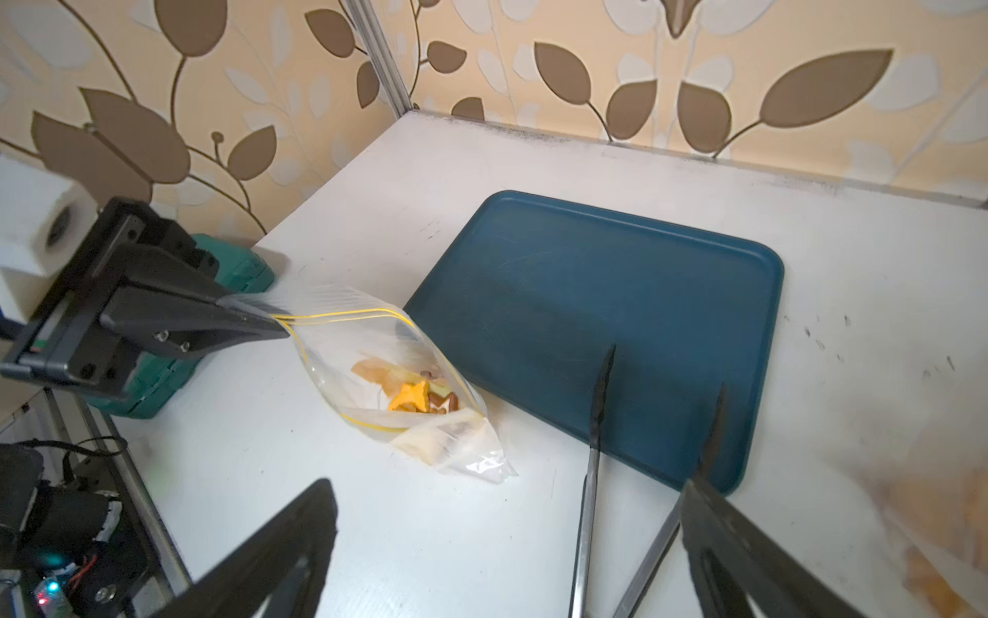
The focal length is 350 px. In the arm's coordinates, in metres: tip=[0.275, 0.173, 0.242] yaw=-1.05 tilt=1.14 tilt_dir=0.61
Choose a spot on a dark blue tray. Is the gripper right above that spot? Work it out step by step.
Dark blue tray: at (615, 299)
Where the gripper would land: (561, 564)
Gap right in the image: about 0.085 m
Gap up in the image: about 0.227 m
Image right, in the arm's axes = (cos(yaw), sin(yaw)) = (cos(-1.05), sin(-1.05)) = (0.498, -0.867)
Image up, in the arm's axes = (-sin(yaw), cos(yaw)) = (0.867, 0.498)
Move = gap right * image right + gap up * image up = 0.085 * (0.498, -0.867) + 0.227 * (0.867, 0.498) = (0.239, 0.039) m
Target = tip + move = (0.275, 0.173) + (0.239, 0.039) = (0.514, 0.212) m
Distance to move = sqrt(0.239^2 + 0.039^2) = 0.242 m
Lined up (within 0.02 m)? 0.242 >= 0.02, so no
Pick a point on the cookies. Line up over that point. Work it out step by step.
Cookies: at (422, 398)
Where the gripper would land: (561, 564)
Gap right in the image: about -0.087 m
Gap up in the image: about 0.089 m
Image right, in the arm's axes = (cos(yaw), sin(yaw)) = (cos(-1.05), sin(-1.05)) = (0.498, -0.867)
Image up, in the arm's axes = (-sin(yaw), cos(yaw)) = (0.867, 0.498)
Move = gap right * image right + gap up * image up = -0.087 * (0.498, -0.867) + 0.089 * (0.867, 0.498) = (0.034, 0.120) m
Target = tip + move = (0.275, 0.173) + (0.034, 0.120) = (0.309, 0.293) m
Distance to move = sqrt(0.034^2 + 0.120^2) = 0.125 m
Lined up before the move (within 0.02 m)? 0.125 >= 0.02, so no
